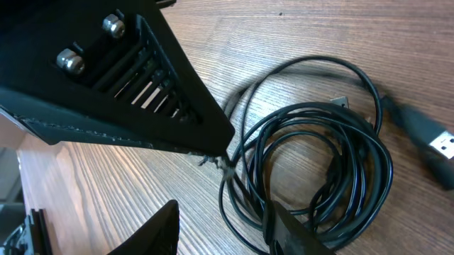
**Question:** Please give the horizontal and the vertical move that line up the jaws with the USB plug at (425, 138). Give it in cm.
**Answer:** 12.5 cm right, 0.6 cm up

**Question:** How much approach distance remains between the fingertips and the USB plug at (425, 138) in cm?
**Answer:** 5.5 cm

